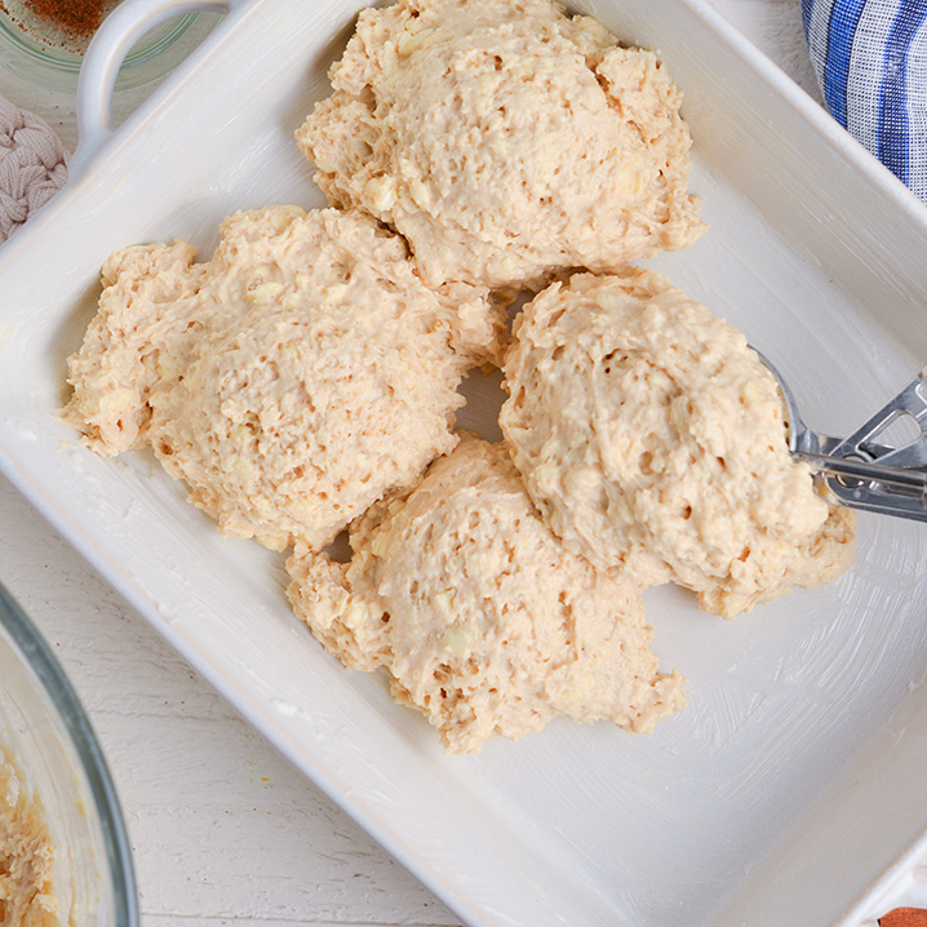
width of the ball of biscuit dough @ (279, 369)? 9cm
